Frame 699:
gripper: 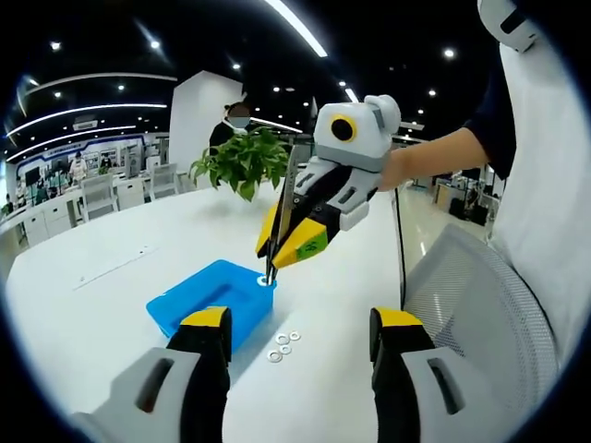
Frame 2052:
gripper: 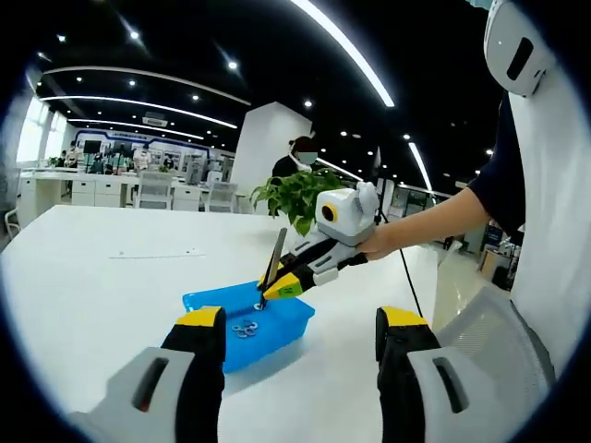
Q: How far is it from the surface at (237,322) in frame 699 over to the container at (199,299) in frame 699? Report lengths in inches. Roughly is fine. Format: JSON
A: {"answer_in": 4}
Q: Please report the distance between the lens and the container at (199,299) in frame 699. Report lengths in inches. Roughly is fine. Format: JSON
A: {"answer_in": 11}
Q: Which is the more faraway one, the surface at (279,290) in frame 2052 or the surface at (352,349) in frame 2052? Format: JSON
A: {"answer": "surface at (352,349) in frame 2052"}
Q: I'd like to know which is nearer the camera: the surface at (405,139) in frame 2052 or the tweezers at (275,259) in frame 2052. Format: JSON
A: {"answer": "tweezers at (275,259) in frame 2052"}
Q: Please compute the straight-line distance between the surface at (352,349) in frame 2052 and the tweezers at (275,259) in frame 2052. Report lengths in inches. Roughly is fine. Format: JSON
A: {"answer_in": 8}
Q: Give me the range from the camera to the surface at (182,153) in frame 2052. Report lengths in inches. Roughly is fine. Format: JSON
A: {"answer_in": 195}
